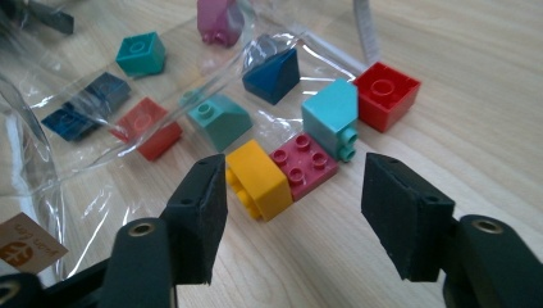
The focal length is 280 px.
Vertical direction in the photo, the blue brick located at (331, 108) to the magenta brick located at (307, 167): down.
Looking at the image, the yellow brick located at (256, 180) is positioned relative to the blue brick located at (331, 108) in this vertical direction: down.
